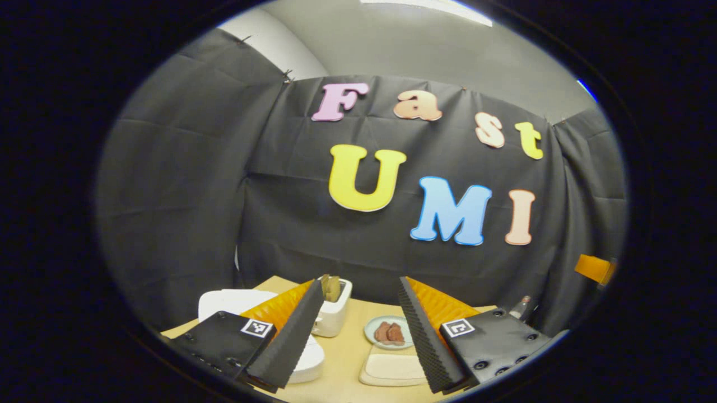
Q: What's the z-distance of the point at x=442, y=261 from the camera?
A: 0.701 meters
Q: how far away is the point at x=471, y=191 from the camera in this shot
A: 0.674 meters
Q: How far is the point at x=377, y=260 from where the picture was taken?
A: 0.760 meters
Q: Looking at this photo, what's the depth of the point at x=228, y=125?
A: 0.646 meters
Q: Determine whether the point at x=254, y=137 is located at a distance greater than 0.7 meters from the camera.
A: yes
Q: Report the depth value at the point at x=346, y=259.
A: 0.786 meters
